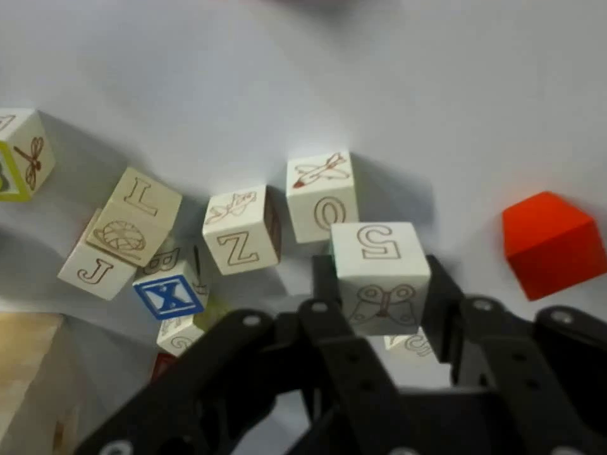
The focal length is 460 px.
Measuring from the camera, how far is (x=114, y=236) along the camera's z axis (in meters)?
0.219

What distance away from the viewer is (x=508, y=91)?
210mm

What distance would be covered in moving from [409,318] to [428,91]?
10.7 centimetres

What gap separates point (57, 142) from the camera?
222 mm

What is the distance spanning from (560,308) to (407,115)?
0.391ft

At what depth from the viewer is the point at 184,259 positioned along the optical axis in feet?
0.804

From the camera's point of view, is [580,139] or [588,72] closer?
[588,72]

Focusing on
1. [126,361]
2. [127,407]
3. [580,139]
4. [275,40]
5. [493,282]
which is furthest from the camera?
[126,361]

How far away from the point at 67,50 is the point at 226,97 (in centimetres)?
6.8

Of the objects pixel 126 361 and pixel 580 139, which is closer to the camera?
pixel 580 139

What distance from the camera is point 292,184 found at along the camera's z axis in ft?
0.698

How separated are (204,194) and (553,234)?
17.0 cm

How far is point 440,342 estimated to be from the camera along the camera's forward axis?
142 mm

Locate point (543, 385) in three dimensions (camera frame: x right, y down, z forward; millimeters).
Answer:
(46, 30, 90)

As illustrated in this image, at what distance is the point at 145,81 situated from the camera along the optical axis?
0.203 m

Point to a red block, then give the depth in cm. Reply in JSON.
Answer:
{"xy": [556, 246], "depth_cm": 21.9}

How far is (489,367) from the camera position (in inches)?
3.76

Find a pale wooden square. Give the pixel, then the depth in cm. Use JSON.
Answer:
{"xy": [380, 249], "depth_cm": 16.2}

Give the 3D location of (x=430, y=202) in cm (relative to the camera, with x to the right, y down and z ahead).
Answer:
(6.7, -1.3, 24.7)
